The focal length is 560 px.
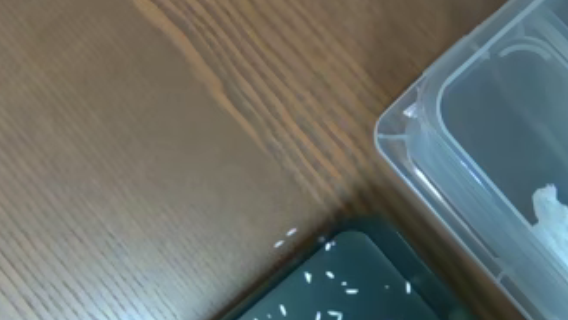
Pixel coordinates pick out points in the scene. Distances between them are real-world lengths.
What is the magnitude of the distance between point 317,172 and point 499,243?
0.118 metres

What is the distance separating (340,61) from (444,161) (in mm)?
91

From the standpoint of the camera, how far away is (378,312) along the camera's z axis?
0.339 m

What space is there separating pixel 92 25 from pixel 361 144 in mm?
190

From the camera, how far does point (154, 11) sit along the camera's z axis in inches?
14.32

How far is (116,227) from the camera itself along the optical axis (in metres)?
0.348

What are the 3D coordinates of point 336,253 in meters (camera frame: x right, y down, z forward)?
(0.032, 0.057, 0.343)

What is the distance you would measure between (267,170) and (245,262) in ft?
0.191

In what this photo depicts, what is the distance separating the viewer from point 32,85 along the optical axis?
357mm

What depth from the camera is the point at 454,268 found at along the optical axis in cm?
34.6

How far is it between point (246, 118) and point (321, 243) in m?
0.091

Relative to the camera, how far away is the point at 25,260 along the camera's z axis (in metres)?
0.344

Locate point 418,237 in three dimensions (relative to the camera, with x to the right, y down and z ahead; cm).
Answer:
(8.2, 4.8, 34.8)

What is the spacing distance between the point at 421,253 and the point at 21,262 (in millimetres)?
247

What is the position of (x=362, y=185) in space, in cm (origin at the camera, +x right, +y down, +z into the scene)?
(4.9, 1.6, 35.2)

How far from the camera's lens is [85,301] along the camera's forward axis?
342mm

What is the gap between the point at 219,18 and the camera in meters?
0.364

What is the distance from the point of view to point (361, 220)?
348mm
